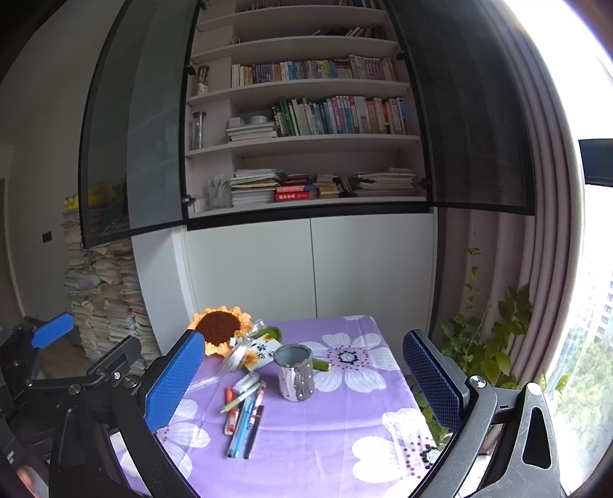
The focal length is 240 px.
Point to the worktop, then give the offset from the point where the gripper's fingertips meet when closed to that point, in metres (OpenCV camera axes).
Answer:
(345, 429), offset (0.069, 0.249, 0.196)

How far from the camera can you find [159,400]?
0.210 feet

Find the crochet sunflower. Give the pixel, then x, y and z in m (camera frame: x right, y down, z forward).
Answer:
(218, 332), at (-0.222, 0.185, 0.572)

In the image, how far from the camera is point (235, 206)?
90.9 cm

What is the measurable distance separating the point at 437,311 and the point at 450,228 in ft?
1.302

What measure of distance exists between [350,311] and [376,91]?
1008mm

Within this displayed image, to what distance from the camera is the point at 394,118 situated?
90.9 cm

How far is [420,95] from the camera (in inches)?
29.41

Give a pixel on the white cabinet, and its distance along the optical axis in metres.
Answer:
[319, 268], 0.918 metres

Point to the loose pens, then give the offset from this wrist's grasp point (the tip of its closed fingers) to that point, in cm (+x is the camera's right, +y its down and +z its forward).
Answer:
(243, 416), offset (-11.0, 24.3, 22.4)

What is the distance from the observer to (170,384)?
7.4cm

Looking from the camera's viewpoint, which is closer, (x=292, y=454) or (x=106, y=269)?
(x=292, y=454)

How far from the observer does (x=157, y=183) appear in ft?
2.265

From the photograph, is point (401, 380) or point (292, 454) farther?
point (401, 380)

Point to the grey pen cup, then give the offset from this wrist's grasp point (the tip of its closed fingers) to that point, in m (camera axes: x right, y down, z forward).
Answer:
(294, 378), offset (-0.019, 0.172, 0.259)

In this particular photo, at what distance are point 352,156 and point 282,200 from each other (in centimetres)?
51.2

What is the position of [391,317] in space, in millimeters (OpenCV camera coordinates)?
(386, 244, 974)

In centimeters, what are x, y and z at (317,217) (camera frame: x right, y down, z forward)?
(4.8, -16.7, 87.6)

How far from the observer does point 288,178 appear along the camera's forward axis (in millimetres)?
1002

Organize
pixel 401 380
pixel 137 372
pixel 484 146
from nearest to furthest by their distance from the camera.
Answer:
pixel 401 380 < pixel 484 146 < pixel 137 372

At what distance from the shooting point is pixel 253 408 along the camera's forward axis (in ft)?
1.242

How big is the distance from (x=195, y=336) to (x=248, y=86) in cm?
103.1
